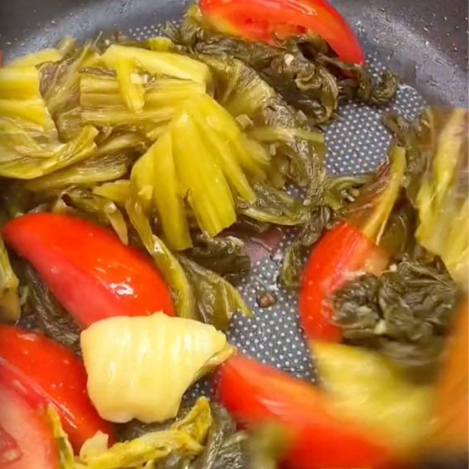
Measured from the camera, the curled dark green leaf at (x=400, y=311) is 42.0 centimetres away.
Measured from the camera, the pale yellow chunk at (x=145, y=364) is 40.6 centimetres away.
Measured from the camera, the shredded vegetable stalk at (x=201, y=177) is 44.0 centimetres away.
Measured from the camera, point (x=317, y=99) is 48.1 centimetres away.
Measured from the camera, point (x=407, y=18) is 52.0 centimetres away.
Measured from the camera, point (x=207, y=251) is 44.6 centimetres away.
